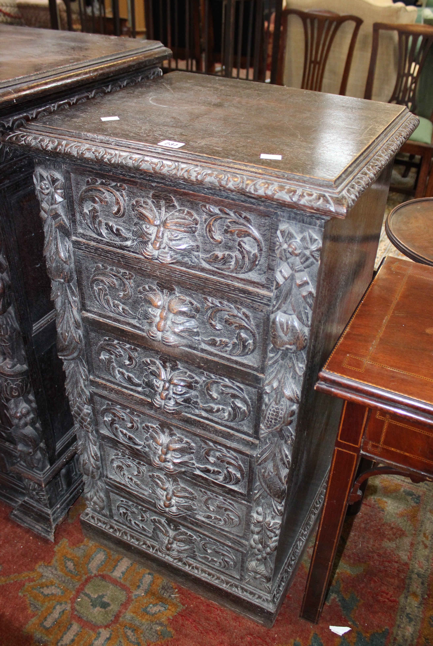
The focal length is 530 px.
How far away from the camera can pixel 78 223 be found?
112 centimetres

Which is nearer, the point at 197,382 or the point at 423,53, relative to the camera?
the point at 197,382

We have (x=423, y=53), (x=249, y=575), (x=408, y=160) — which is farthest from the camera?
(x=408, y=160)

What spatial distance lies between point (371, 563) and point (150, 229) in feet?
4.02

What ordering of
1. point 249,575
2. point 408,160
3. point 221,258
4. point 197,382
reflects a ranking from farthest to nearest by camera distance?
1. point 408,160
2. point 249,575
3. point 197,382
4. point 221,258

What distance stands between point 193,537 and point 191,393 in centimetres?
48

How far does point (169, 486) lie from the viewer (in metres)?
1.39

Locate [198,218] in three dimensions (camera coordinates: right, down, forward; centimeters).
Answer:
(-3, -19, 97)

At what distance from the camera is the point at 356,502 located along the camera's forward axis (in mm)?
1710

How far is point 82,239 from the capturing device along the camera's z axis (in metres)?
1.14

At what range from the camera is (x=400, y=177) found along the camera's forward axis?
4043 mm

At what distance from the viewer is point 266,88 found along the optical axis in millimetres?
1352

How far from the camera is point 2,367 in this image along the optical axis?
4.60 feet

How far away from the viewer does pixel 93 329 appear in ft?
4.18

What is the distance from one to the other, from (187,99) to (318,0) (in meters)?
2.94

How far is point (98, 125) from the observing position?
1043 mm

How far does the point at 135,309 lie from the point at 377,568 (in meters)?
1.09

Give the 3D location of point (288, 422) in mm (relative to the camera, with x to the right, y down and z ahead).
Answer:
(148, 205, 1092)

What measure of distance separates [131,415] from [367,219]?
743 mm

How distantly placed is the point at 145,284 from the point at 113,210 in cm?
17

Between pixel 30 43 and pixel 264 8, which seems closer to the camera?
pixel 30 43

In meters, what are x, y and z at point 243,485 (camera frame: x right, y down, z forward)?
(0.06, 0.39, 1.26)

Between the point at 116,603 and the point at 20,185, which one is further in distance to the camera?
the point at 116,603
